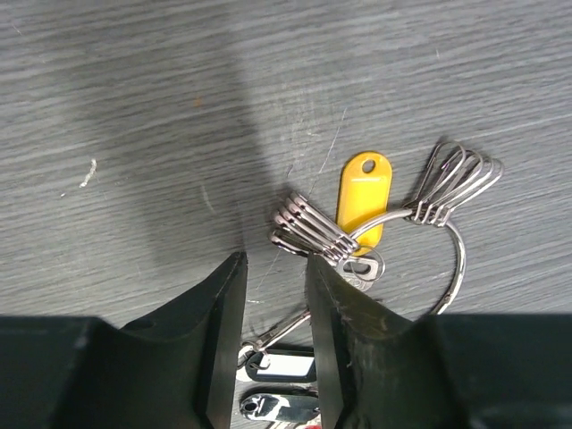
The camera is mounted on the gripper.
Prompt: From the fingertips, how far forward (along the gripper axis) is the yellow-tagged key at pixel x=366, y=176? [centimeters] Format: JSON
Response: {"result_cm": 2.6}

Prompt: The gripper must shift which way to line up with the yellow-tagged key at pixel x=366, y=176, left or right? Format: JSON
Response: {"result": "right"}

